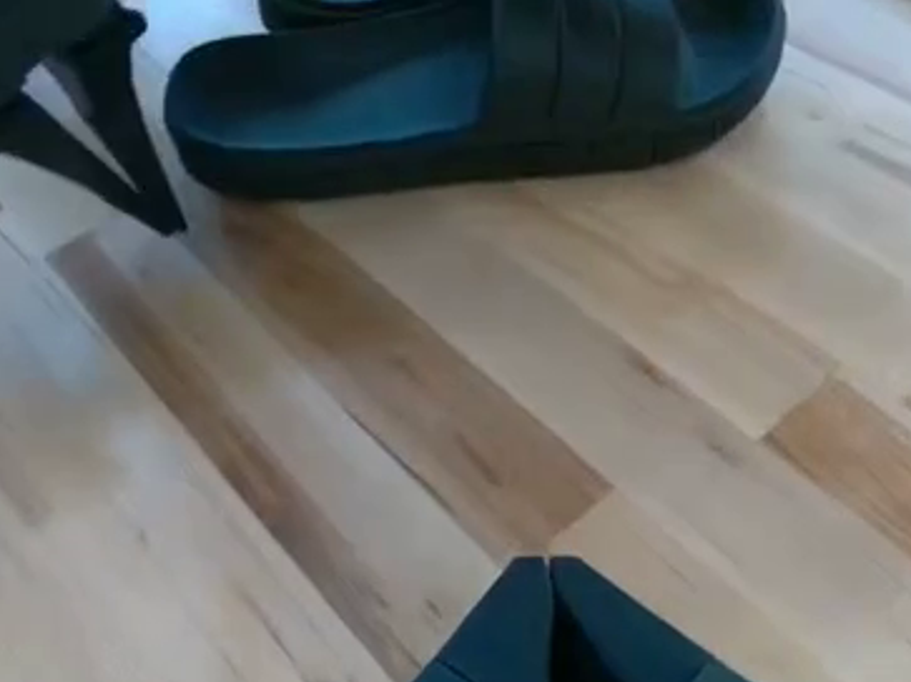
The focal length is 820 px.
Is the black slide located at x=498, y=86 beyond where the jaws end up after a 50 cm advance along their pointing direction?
nope
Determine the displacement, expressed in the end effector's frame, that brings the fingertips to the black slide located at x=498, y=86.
left by 0.5 cm, then up by 7.7 cm, then forward by 22.7 cm
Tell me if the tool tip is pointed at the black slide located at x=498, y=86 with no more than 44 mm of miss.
nope
